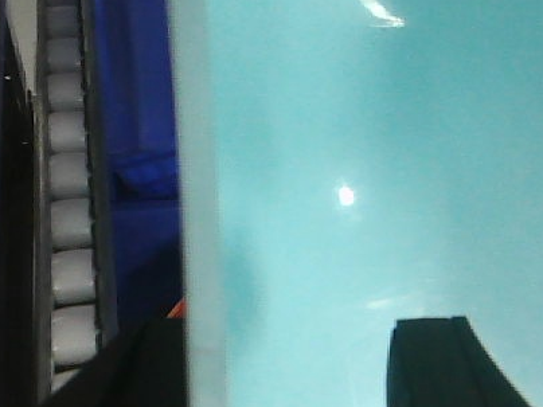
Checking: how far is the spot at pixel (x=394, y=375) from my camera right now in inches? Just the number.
4.0
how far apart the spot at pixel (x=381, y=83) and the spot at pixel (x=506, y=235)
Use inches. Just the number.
2.4
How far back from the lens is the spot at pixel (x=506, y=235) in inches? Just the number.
8.0
